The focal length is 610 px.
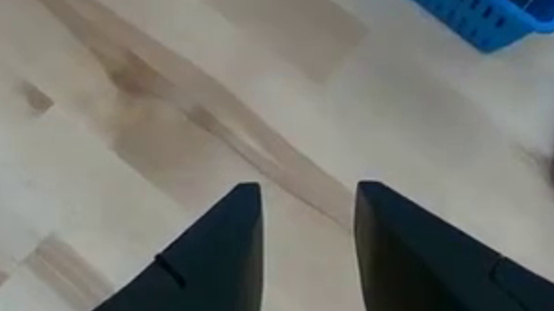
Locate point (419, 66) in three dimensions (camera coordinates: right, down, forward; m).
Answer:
(0.071, -0.045, 0.306)

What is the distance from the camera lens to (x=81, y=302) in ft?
0.875

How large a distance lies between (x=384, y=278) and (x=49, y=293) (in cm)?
21.4

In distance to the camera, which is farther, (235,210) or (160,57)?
(160,57)

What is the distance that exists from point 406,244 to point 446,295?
0.042ft

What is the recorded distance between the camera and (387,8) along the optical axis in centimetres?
31.5

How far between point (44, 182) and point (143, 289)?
9.12 inches

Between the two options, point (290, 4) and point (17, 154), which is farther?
point (290, 4)

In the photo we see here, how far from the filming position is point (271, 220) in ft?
0.920

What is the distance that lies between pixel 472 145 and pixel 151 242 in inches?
6.18

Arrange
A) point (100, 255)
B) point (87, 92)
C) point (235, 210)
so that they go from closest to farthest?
point (235, 210), point (100, 255), point (87, 92)

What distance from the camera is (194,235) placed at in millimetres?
83

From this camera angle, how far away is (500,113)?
30.0 cm

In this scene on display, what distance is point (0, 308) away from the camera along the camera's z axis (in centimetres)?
26.4

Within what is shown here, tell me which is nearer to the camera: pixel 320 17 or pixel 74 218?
pixel 74 218

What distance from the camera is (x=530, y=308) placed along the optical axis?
65mm

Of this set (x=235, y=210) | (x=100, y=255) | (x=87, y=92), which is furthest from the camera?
(x=87, y=92)

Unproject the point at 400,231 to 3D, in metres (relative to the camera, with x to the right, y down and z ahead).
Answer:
(0.017, 0.010, 0.084)

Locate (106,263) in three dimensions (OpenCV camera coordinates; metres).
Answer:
(-0.075, 0.047, 0.272)

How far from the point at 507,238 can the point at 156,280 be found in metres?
0.244

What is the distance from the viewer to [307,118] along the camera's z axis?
0.969 ft

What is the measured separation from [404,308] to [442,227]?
12mm

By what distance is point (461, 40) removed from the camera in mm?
311
